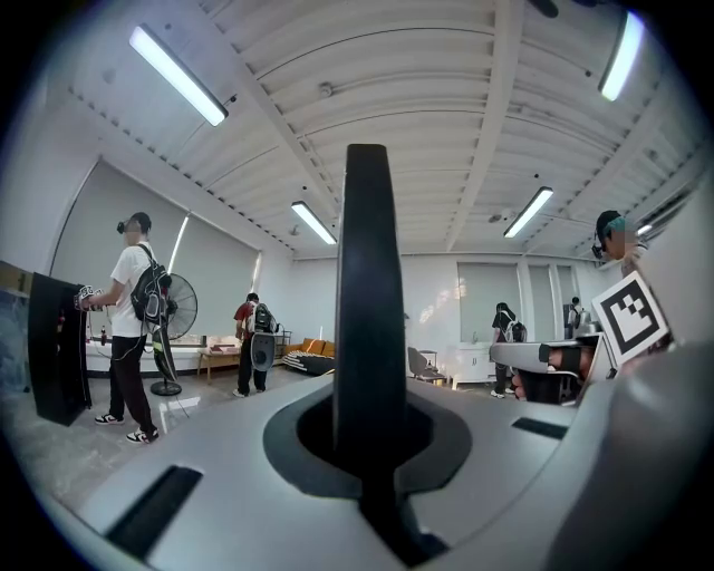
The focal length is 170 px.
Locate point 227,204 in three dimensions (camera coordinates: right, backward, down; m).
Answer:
(-2.299, -2.316, -1.421)

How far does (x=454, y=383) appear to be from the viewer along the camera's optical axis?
7.901ft

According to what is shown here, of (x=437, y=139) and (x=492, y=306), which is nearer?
(x=437, y=139)

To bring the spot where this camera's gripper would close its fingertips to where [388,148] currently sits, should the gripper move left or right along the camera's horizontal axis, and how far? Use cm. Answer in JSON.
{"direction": "right", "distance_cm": 29.6}

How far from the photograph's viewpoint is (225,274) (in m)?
2.621

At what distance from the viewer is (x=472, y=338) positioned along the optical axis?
282.5cm

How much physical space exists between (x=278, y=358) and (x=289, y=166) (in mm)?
3573

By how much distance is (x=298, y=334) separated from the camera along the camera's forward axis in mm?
3714

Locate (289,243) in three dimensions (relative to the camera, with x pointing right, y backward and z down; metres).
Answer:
(-1.693, -3.860, -1.033)

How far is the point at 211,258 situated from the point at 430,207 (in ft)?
12.051

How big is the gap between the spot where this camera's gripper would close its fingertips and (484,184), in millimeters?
2523

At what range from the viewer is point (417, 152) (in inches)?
55.60

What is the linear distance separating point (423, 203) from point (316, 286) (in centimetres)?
286.5

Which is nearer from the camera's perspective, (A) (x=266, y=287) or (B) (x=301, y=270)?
(A) (x=266, y=287)

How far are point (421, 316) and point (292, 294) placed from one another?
117.73 inches

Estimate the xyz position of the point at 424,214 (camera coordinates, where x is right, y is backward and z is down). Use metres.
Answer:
(1.033, -2.440, -1.128)

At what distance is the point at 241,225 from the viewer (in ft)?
8.947

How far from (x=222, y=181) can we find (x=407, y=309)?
3.809 meters

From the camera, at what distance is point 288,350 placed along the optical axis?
3149 mm

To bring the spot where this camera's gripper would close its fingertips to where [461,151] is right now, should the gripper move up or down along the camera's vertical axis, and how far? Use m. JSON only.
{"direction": "up", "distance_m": 1.436}

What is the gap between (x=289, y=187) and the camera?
205.4 cm

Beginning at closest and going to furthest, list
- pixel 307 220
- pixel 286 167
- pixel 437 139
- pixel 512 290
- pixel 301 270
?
pixel 437 139
pixel 286 167
pixel 307 220
pixel 512 290
pixel 301 270

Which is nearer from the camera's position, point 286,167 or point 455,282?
point 286,167

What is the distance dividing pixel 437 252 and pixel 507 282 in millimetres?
1682

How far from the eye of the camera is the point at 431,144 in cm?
129.7

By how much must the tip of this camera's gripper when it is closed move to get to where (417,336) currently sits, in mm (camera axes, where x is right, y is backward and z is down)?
(1113, -2930, 909)

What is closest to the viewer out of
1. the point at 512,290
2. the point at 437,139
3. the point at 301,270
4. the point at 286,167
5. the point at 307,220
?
the point at 437,139
